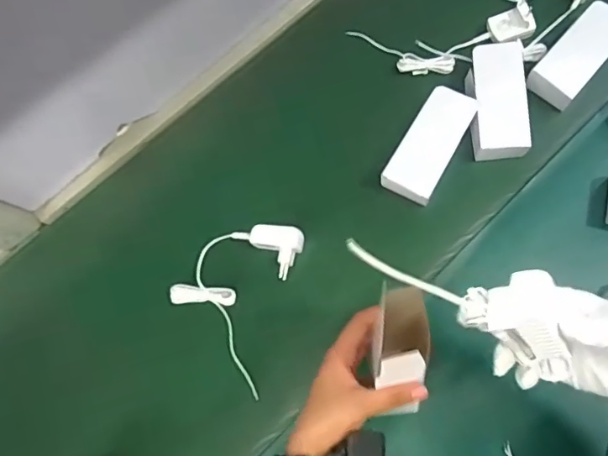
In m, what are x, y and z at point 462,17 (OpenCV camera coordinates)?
(0.229, -0.302, 0.686)

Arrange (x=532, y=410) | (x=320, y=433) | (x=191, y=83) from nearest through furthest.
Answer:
(x=320, y=433) → (x=532, y=410) → (x=191, y=83)

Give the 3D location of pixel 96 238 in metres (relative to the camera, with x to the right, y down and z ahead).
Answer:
(-0.265, 0.011, 0.750)

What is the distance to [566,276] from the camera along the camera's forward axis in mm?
583

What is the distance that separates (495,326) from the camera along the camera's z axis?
0.337m

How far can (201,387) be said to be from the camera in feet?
2.439

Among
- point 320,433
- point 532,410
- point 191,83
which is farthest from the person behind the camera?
point 191,83

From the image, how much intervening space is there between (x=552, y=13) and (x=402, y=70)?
0.757ft

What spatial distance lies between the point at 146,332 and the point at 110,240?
134 mm

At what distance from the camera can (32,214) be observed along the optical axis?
730 mm

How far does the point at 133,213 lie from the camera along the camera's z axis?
2.503ft

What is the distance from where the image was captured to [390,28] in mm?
755

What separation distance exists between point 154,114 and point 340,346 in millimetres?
451

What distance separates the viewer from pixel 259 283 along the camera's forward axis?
639 millimetres

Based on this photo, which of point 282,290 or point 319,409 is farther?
point 282,290

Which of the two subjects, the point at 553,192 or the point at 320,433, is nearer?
the point at 320,433

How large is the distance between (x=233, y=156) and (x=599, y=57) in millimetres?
546

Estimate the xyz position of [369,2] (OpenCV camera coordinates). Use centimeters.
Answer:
(10.8, -35.5, 78.0)

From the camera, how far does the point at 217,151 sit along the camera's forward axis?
0.815m

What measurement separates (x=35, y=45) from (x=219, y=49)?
0.255 meters

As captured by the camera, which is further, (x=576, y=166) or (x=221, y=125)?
(x=221, y=125)

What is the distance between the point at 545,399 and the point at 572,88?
0.390 m

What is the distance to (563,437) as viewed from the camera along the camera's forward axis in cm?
54.9
